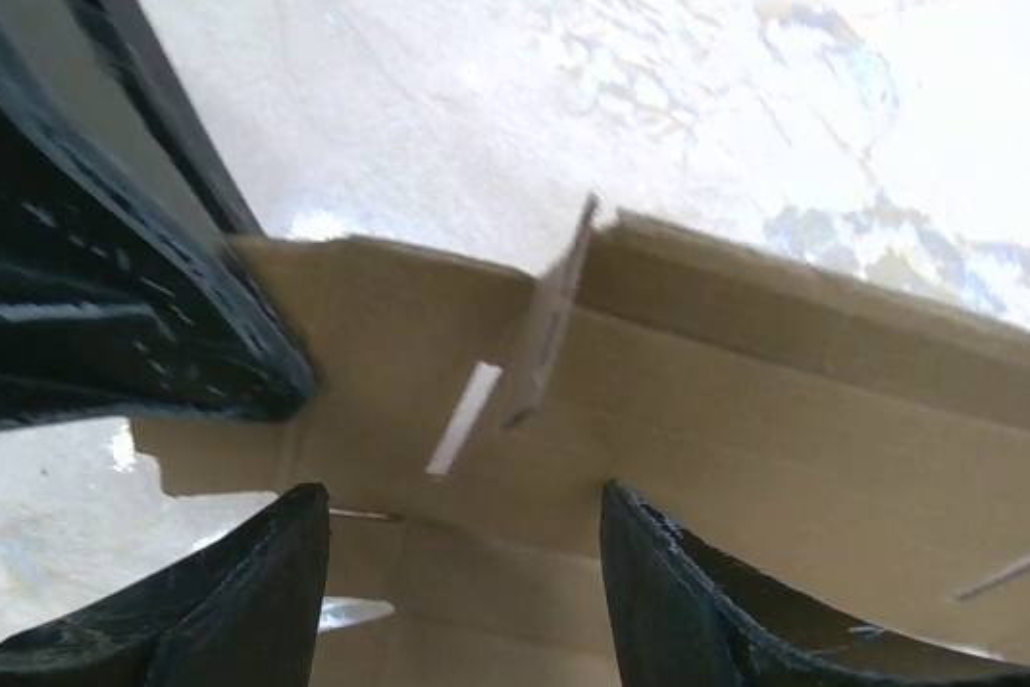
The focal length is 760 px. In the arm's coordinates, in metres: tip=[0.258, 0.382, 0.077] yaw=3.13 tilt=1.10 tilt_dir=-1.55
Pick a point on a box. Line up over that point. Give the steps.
Box: at (861, 439)
Spot straight below the gripper: (462, 502)
Error right in the image: about 0.066 m
Error up in the image: about 0.007 m
Image right, in the arm's axes = (cos(yaw), sin(yaw)) = (cos(3.13), sin(3.13)) = (-1.000, 0.012)
Image up, in the arm's axes = (-sin(yaw), cos(yaw)) = (-0.012, -1.000)
Move = error right * image right + error up * image up = 0.066 * (-1.000, 0.012) + 0.007 * (-0.012, -1.000) = (-0.066, -0.006) m
New position = tip + move = (0.258, 0.382) + (-0.066, -0.006) = (0.192, 0.376) m
Length of the move = sqrt((-0.066)^2 + (-0.006)^2) = 0.066 m
Lined up already (within 0.02 m)? 0.066 >= 0.02, so no
